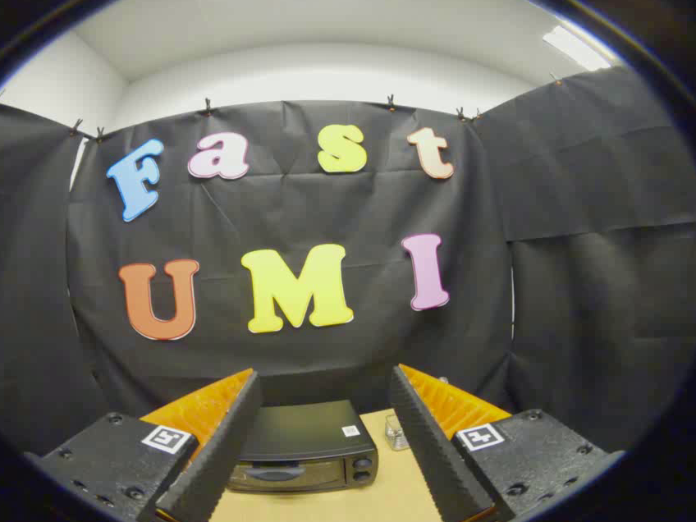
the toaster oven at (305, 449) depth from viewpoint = 37 centimetres
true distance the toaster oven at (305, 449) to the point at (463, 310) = 84 centimetres
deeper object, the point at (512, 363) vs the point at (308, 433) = the point at (512, 363)
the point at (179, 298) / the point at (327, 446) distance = 68 centimetres
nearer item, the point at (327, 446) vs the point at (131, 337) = the point at (327, 446)
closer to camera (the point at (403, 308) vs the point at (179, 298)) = the point at (179, 298)
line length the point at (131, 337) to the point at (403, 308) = 98 centimetres
